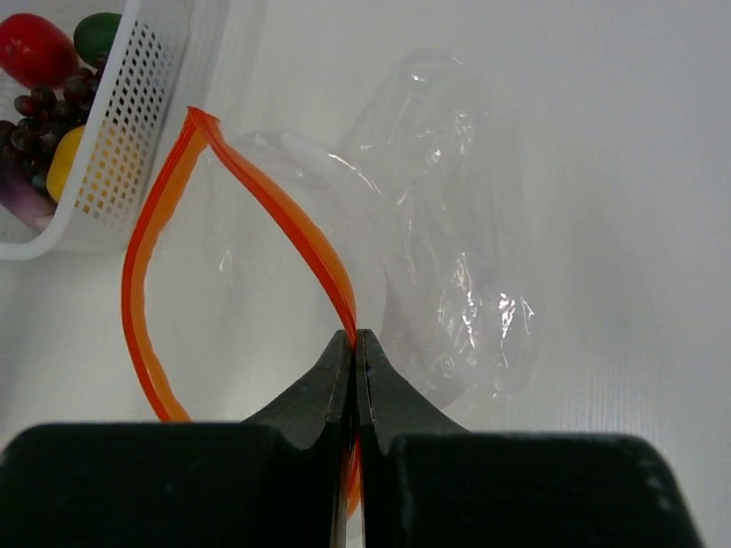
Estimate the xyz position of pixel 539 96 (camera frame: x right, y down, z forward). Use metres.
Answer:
(0.147, -0.153, 0.374)

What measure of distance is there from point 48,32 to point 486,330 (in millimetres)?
549

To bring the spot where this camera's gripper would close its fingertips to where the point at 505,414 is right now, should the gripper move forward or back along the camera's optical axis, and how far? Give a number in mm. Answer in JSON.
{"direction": "forward", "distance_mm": 166}

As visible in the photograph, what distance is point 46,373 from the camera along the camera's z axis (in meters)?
0.429

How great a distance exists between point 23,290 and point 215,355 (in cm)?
24.9

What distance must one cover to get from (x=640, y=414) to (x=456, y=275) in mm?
156

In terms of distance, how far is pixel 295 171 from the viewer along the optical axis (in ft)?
1.315

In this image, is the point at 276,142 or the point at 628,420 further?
the point at 276,142

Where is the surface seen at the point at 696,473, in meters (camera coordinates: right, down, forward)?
(0.207, 0.122, 0.277)

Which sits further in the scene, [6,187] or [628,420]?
[6,187]

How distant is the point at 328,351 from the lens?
0.121 metres

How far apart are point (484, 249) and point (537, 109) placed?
0.429ft

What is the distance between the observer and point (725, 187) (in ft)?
1.041

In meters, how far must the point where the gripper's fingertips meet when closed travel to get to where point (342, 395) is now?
0.058

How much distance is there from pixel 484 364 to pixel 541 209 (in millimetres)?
129

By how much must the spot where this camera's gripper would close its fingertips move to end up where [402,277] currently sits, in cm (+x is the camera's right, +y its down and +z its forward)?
(3.4, -2.0, 21.0)

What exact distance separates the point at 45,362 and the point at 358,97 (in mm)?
398

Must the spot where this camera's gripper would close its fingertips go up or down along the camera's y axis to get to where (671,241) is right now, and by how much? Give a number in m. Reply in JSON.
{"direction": "up", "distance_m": 0.046}

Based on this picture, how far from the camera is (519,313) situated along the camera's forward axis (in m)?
0.331

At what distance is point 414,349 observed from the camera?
1.114ft

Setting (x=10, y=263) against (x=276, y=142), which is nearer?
(x=276, y=142)

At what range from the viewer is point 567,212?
0.342 metres

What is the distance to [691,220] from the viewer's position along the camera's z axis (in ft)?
1.040

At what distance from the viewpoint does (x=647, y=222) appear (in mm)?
325

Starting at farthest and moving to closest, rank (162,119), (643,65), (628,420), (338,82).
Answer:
(162,119)
(338,82)
(643,65)
(628,420)

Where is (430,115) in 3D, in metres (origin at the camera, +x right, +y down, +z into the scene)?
(0.057, -0.144, 0.396)

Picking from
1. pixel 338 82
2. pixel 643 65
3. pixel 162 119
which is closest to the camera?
pixel 643 65
